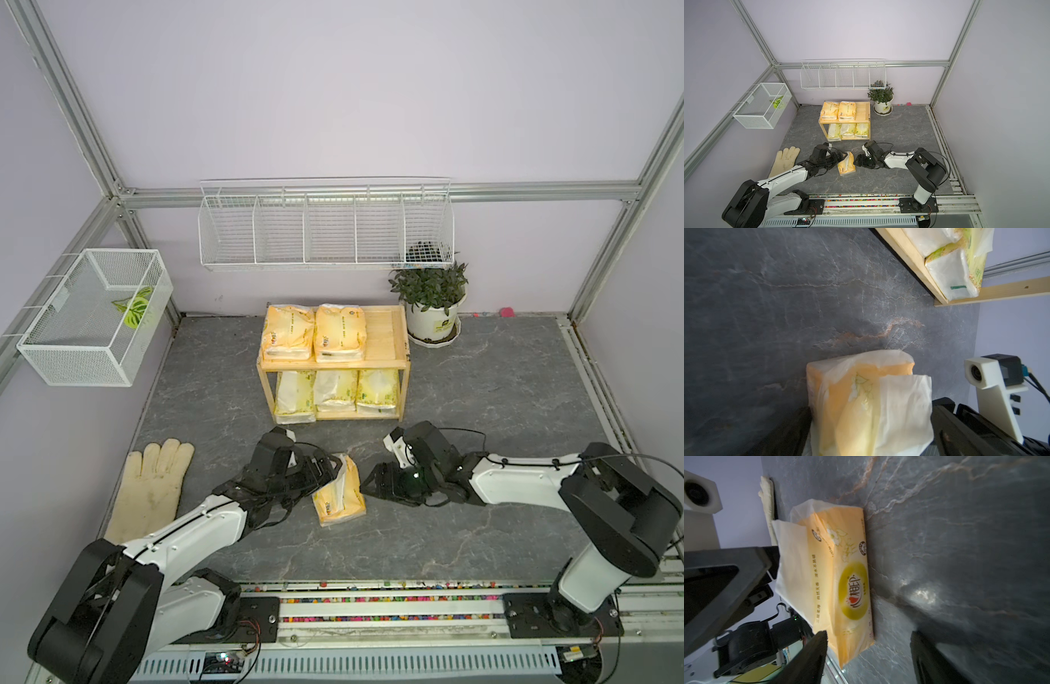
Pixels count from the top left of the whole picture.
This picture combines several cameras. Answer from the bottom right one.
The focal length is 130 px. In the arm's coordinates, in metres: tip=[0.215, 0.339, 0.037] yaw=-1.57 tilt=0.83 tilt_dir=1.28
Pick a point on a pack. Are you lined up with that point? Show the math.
Pack: pixel (848, 583)
Where the gripper would land if it went straight down: (890, 622)
Offset right in the picture ≈ -0.024 m
Offset up in the picture ≈ 0.034 m
Picture right, in the arm's axes = (cos(yaw), sin(yaw)) = (cos(-1.57), sin(-1.57)) = (0.001, -1.000)
Picture up, in the arm's axes = (-sin(yaw), cos(yaw)) = (1.000, 0.001)
Move = offset right × picture right + offset up × picture up = -0.024 × (0.001, -1.000) + 0.034 × (1.000, 0.001) = (0.034, 0.024) m
New position = tip + move = (0.215, 0.339) + (0.034, 0.024) = (0.249, 0.363) m
Distance to move = √(0.034² + 0.024²) = 0.042 m
Lined up (within 0.02 m)? 0.042 ≥ 0.02, so no
